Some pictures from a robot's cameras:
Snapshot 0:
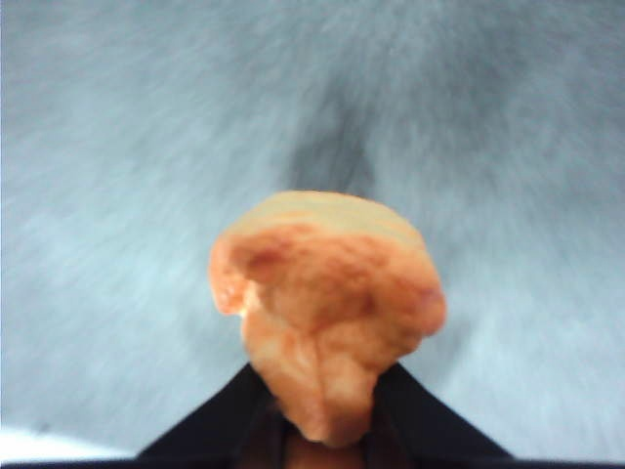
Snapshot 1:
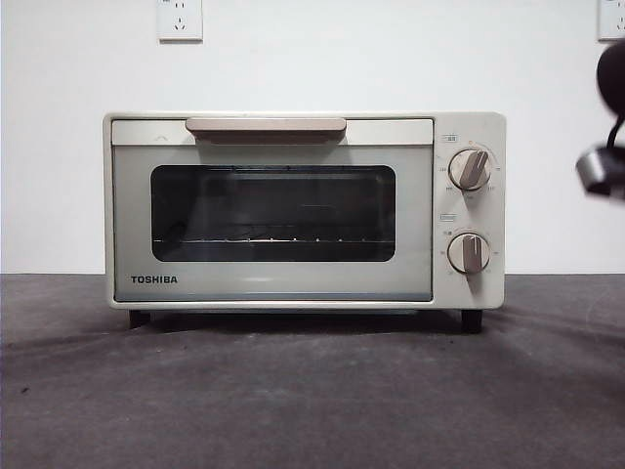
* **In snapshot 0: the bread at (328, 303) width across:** 4 centimeters
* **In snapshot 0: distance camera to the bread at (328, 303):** 8 centimeters
